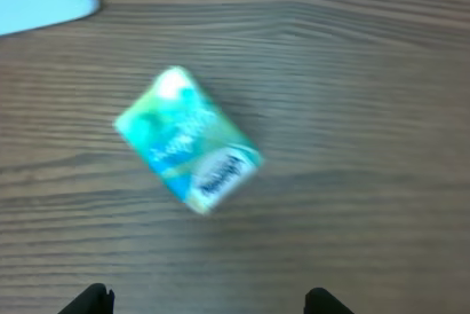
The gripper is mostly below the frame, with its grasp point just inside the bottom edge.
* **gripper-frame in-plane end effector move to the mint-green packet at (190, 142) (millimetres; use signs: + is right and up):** [-16, 1]
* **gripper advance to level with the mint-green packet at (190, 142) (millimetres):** 116
